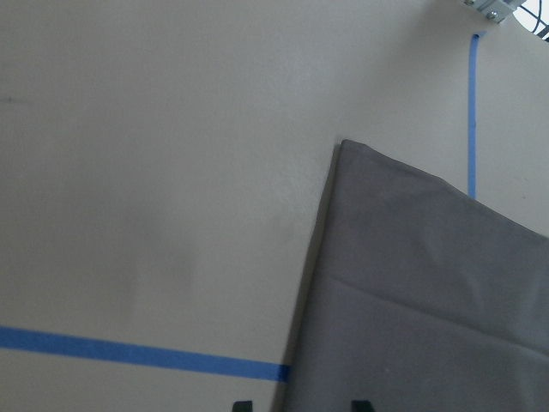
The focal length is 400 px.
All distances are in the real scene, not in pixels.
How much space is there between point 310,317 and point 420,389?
10.5cm

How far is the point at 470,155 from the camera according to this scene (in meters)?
0.371

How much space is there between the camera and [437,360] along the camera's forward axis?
0.988ft

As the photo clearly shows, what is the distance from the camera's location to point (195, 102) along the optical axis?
0.265 meters

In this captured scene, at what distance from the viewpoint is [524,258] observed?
0.372m

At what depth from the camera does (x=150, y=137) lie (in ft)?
0.809

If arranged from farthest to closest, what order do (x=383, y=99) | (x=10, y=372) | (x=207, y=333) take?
(x=383, y=99) → (x=207, y=333) → (x=10, y=372)

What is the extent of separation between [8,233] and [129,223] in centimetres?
5.9

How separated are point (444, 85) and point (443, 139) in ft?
0.190

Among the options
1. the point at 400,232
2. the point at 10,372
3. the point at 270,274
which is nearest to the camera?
the point at 10,372

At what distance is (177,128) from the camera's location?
0.256m

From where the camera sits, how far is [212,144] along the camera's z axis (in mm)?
263

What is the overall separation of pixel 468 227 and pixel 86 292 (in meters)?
0.304

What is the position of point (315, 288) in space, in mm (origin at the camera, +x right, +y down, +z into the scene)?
(27, 54, 269)

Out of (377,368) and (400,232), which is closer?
(377,368)

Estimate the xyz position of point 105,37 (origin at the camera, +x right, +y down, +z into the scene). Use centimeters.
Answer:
(-10.5, -10.7, 24.8)

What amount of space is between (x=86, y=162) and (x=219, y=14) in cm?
14.6

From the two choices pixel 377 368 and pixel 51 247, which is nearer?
pixel 51 247

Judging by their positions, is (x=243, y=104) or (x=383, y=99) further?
(x=383, y=99)

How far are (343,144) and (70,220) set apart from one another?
0.196 meters

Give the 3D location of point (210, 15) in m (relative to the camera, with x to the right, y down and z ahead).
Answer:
(-0.046, -0.137, 0.284)

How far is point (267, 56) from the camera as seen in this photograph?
0.977 feet

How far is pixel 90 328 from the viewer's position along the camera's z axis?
21.0 cm
